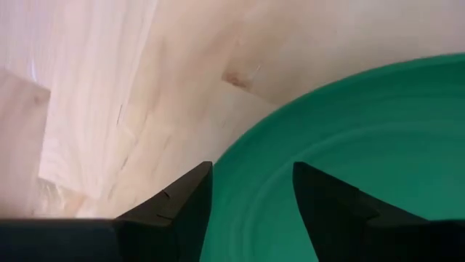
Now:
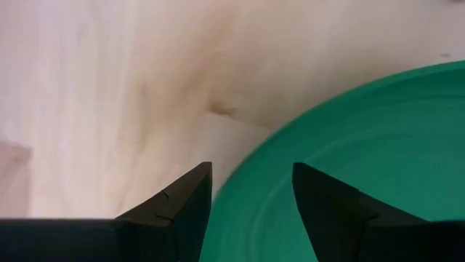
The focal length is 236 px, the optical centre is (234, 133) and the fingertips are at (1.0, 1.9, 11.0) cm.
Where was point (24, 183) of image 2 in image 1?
[40, 124]
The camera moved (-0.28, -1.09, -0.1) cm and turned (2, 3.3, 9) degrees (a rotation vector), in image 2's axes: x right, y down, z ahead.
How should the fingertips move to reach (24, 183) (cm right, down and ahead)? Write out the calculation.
Match in image 1: (40, 124)
Lens distortion: small
Corrected for the turn = (40, 124) rotated by (-2, -3.3, -9) degrees = (17, 165)
Disparity in y = 165 - 183 = -18 px
Pixels from centre = 165 - 133 = 32 px
Depth = (focal length * move down - pixels from centre * move ahead) / disparity = (236 * (-1.09) - 32 * (-0.1)) / (-18) = (-257.24 - (-3.2)) / (-18) = -254.04 / (-18) = 14.1 cm
Right of the camera ≈ -12.7 cm
Down from the camera ≈ 3.1 cm
Offset = (right, down, depth) - fingertips = (-12.7, 3.1, 14.1) - (1.0, 1.9, 11.0) = (-13.7, 1.2, 3.1) cm
Would the fingertips close on that exact spot? no
